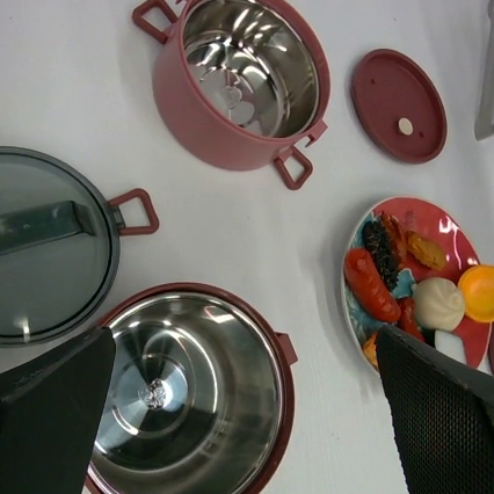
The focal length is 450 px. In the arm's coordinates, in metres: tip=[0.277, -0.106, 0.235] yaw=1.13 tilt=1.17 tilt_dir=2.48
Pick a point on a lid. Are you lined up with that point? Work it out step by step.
Lid: pixel (6, 242)
Spot straight below the gripper: (110, 367)
Gap right in the picture ≈ -0.079 m
Gap up in the picture ≈ 0.073 m
Picture right, in the arm's axes = (cos(yaw), sin(yaw)) = (cos(1.13), sin(1.13)) = (0.427, 0.904)
Picture up, in the arm's axes = (-sin(yaw), cos(yaw)) = (-0.904, 0.427)
Move = gap right × picture right + gap up × picture up = -0.079 × (0.427, 0.904) + 0.073 × (-0.904, 0.427) = (-0.100, -0.040) m
New position = tip + move = (0.277, -0.106) + (-0.100, -0.040) = (0.177, -0.146) m
Length of the move = √((-0.100)² + (-0.040)²) = 0.108 m
Lined up (within 0.02 m)? 0.108 ≥ 0.02, so no
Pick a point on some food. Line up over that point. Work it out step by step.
Food: pixel (367, 287)
Spot straight below the gripper: (110, 367)
Gap right in the picture ≈ 0.220 m
Gap up in the picture ≈ 0.077 m
Picture right, in the arm's axes = (cos(yaw), sin(yaw)) = (cos(1.13), sin(1.13)) = (0.427, 0.904)
Picture up, in the arm's axes = (-sin(yaw), cos(yaw)) = (-0.904, 0.427)
Move = gap right × picture right + gap up × picture up = 0.220 × (0.427, 0.904) + 0.077 × (-0.904, 0.427) = (0.024, 0.232) m
New position = tip + move = (0.277, -0.106) + (0.024, 0.232) = (0.301, 0.126) m
Length of the move = √(0.024² + 0.232²) = 0.233 m
Lined up to begin with (within 0.02 m)? 0.233 ≥ 0.02, so no
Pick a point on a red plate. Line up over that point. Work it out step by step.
Red plate: pixel (419, 215)
Spot straight below the gripper: (110, 367)
Gap right in the picture ≈ 0.316 m
Gap up in the picture ≈ 0.171 m
Picture right, in the arm's axes = (cos(yaw), sin(yaw)) = (cos(1.13), sin(1.13)) = (0.427, 0.904)
Picture up, in the arm's axes = (-sin(yaw), cos(yaw)) = (-0.904, 0.427)
Move = gap right × picture right + gap up × picture up = 0.316 × (0.427, 0.904) + 0.171 × (-0.904, 0.427) = (-0.020, 0.359) m
New position = tip + move = (0.277, -0.106) + (-0.020, 0.359) = (0.257, 0.253) m
Length of the move = √((-0.020)² + 0.359²) = 0.360 m
Lined up to begin with (within 0.02 m)? 0.360 ≥ 0.02, so no
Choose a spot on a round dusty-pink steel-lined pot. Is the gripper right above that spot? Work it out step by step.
Round dusty-pink steel-lined pot: pixel (225, 145)
Spot straight below the gripper: (110, 367)
Gap right in the picture ≈ 0.073 m
Gap up in the picture ≈ 0.182 m
Picture right, in the arm's axes = (cos(yaw), sin(yaw)) = (cos(1.13), sin(1.13)) = (0.427, 0.904)
Picture up, in the arm's axes = (-sin(yaw), cos(yaw)) = (-0.904, 0.427)
Move = gap right × picture right + gap up × picture up = 0.073 × (0.427, 0.904) + 0.182 × (-0.904, 0.427) = (-0.133, 0.144) m
New position = tip + move = (0.277, -0.106) + (-0.133, 0.144) = (0.144, 0.038) m
Length of the move = √((-0.133)² + 0.144²) = 0.196 m
Lined up (within 0.02 m)? 0.196 ≥ 0.02, so no
